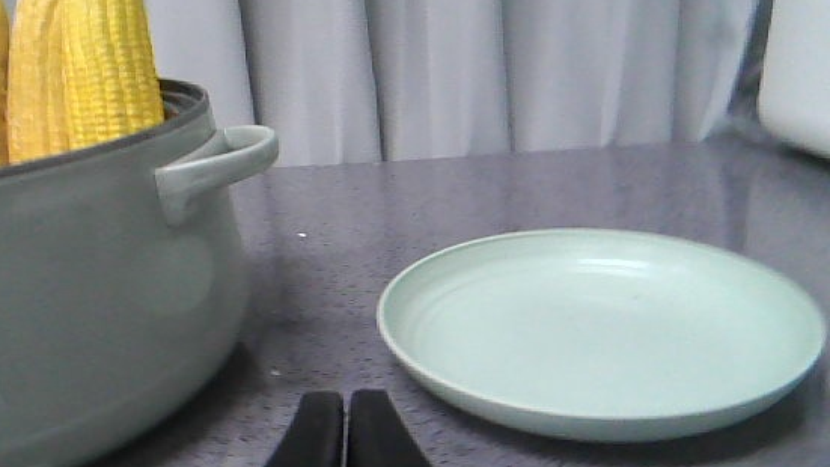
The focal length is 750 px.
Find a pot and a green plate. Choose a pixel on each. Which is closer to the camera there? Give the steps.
Pot: at (57, 299), depth ≈ 27.4 cm
Green plate: at (567, 332), depth ≈ 38.2 cm
Compare the depths: 27.4 < 38.2
Closer to the camera: pot
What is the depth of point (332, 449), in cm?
9.6
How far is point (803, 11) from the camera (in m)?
0.590
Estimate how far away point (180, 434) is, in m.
0.344
